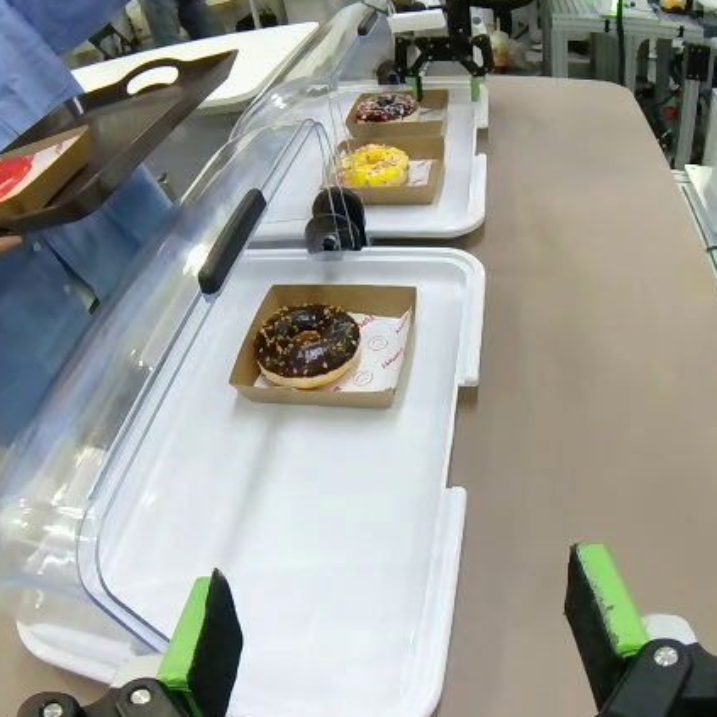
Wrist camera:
- Give your best guess for how wide the chocolate donut at (309, 343) is. I need it in centimeters. A rough figure will do.
- 9 cm.
- What's the depth to the chocolate donut at (309, 343)? I need it in centimeters. A rough figure will do.
- 53 cm.
